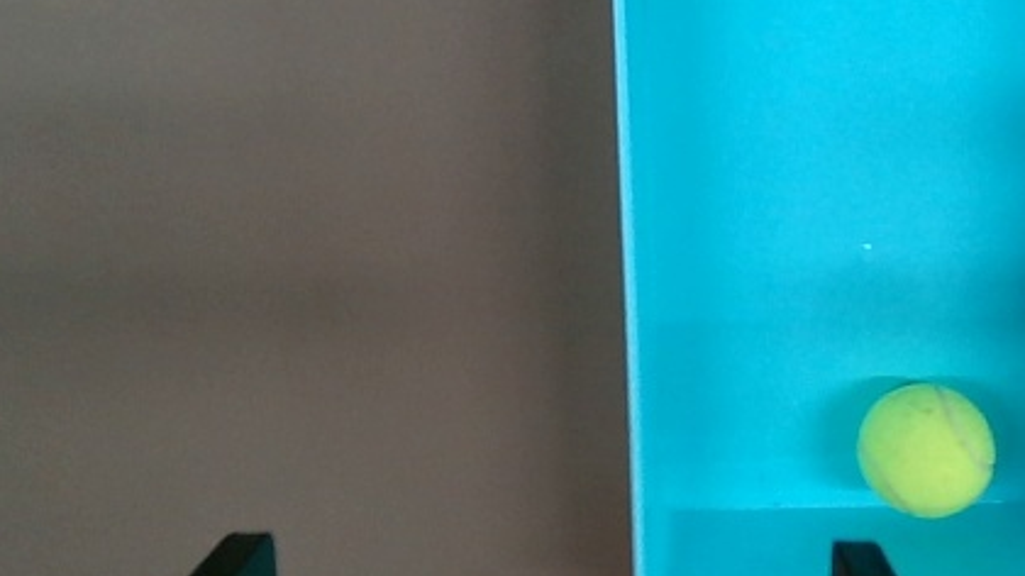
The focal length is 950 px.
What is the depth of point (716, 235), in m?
0.488
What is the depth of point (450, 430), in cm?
51.9
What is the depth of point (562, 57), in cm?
46.5
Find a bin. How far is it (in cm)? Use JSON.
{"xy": [630, 264], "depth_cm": 38.5}
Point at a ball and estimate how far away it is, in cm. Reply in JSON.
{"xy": [923, 447], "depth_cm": 45.6}
